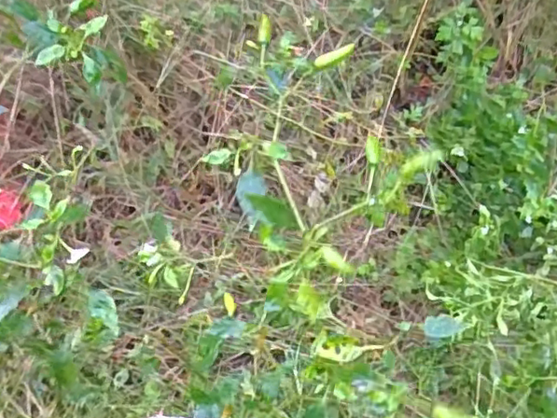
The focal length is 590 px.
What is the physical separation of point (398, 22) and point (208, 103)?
0.392 m

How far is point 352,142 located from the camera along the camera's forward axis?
1208mm

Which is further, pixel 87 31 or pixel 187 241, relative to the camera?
pixel 187 241

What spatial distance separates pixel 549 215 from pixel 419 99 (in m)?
0.395

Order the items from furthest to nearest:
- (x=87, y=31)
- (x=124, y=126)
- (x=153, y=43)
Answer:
(x=124, y=126) → (x=153, y=43) → (x=87, y=31)

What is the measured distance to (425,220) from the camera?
116.0cm

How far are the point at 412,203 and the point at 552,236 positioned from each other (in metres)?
0.261

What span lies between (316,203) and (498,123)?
0.389 meters

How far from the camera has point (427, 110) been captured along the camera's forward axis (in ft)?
4.013

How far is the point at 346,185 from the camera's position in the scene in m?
1.208

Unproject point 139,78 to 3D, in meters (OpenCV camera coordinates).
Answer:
(-0.251, -0.236, 1.089)

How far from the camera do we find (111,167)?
1.080 meters

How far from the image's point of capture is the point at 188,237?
1.201 m

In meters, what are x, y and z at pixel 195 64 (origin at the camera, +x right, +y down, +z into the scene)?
(-0.157, -0.274, 1.139)

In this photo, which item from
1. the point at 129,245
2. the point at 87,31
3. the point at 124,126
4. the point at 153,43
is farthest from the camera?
the point at 129,245

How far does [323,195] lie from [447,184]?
0.840 feet

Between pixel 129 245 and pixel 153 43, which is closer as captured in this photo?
pixel 153 43

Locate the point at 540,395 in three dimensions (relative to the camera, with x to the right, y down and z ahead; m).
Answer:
(0.342, 0.243, 0.761)

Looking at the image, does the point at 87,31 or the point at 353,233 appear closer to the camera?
the point at 87,31

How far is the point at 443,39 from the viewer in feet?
3.837

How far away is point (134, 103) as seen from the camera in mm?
1072

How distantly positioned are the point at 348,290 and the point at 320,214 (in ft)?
0.547

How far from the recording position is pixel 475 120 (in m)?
1.125
